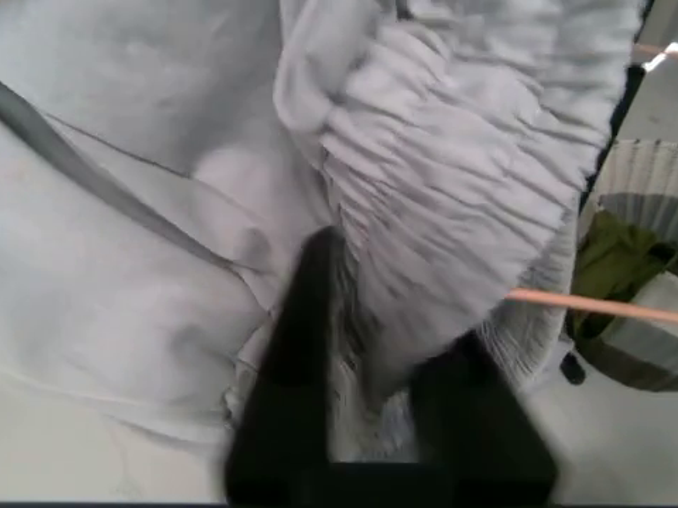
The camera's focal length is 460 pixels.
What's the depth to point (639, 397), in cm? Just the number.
109

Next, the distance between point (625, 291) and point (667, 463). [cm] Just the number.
53

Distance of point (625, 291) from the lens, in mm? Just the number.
759

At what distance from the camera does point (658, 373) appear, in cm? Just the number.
99

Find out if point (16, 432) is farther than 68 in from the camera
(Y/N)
N

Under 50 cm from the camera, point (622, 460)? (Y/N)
N

